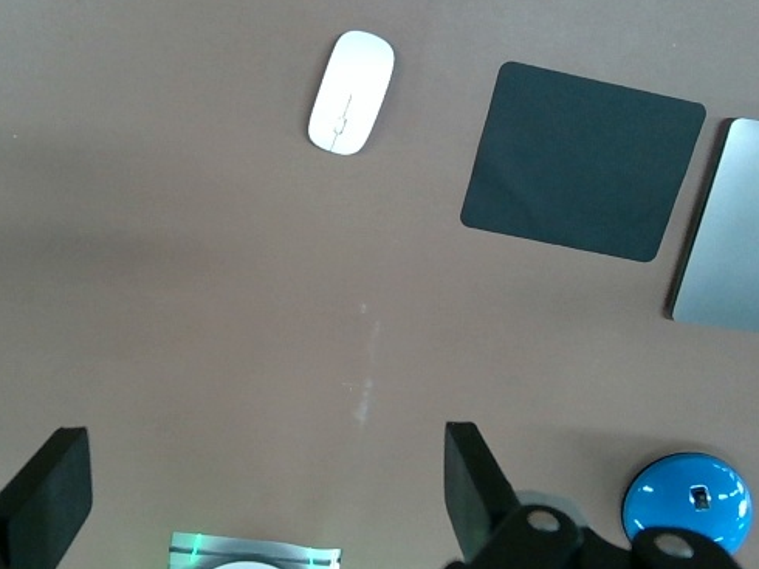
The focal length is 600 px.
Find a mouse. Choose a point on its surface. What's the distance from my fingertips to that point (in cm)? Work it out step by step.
Where the fingertips would meet: pixel (270, 435), depth ≈ 16.4 cm
Mouse: pixel (360, 65), depth ≈ 54.3 cm
Forward = object depth - fingertip depth = 54.3 - 16.4 = 37.9 cm
Right of the fingertips ≈ 5.7 cm
Down from the fingertips ≈ -19.1 cm
Distance = sqrt(forward^2 + right^2 + down^2) = sqrt(37.9^2 + 5.7^2 + (-19.1)^2) = 42.8 cm
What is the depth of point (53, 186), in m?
0.578
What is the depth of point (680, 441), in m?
0.653
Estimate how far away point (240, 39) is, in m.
0.549
